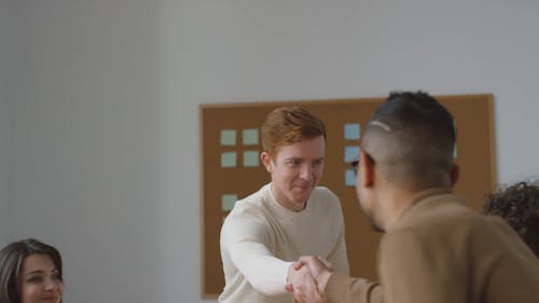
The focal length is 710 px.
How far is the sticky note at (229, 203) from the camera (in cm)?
483.2
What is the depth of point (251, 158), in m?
4.840
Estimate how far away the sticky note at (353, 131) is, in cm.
477.7
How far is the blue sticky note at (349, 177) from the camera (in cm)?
474.6
